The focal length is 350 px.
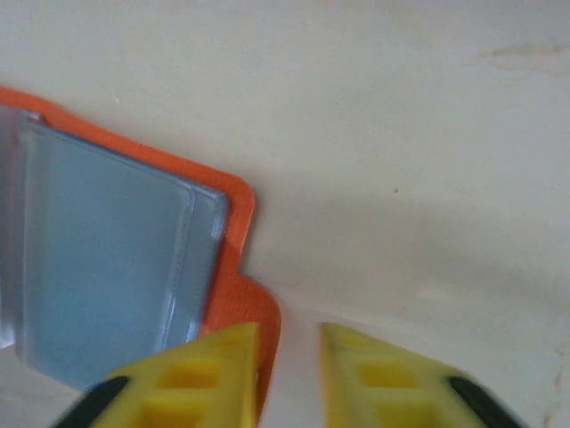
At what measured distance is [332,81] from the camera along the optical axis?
86 mm

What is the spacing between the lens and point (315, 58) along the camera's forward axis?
0.085 meters

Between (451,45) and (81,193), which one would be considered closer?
(451,45)

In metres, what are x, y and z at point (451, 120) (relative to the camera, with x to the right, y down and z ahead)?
(0.040, -0.022, 0.083)

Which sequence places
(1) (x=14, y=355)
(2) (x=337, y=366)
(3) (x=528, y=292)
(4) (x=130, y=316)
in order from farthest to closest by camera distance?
1. (1) (x=14, y=355)
2. (4) (x=130, y=316)
3. (3) (x=528, y=292)
4. (2) (x=337, y=366)

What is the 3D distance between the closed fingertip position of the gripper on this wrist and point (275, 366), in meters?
0.031

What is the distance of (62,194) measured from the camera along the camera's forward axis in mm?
105

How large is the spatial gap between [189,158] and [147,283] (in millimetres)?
41

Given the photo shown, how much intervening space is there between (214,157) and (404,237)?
57mm

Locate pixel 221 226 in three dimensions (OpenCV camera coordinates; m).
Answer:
(-0.017, 0.003, 0.098)

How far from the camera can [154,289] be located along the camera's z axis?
108 mm

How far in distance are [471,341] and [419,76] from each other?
0.075m

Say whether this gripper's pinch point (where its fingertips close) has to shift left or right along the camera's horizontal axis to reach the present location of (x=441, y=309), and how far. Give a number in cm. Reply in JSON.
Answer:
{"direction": "right", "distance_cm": 4.4}

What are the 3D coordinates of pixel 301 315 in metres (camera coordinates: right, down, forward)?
(0.006, 0.032, 0.110)

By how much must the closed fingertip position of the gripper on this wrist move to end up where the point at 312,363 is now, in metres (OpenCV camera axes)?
(0.008, 0.016, 0.021)

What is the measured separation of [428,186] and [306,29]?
4.9 centimetres

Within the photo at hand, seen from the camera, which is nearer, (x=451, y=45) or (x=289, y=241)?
(x=451, y=45)

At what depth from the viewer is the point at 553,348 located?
9.5 centimetres

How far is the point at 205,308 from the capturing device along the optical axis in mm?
107

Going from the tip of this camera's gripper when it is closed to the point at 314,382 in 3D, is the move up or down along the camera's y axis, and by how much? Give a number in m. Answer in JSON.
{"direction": "down", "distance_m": 0.023}

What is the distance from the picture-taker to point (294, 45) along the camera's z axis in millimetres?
85

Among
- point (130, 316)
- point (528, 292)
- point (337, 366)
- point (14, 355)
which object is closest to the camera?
point (337, 366)

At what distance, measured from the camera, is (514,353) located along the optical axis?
9.9cm

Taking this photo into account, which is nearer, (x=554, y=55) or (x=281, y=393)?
(x=554, y=55)

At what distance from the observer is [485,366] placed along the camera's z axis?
10.2cm

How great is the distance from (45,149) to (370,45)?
95 millimetres

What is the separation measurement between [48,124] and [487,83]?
0.391ft
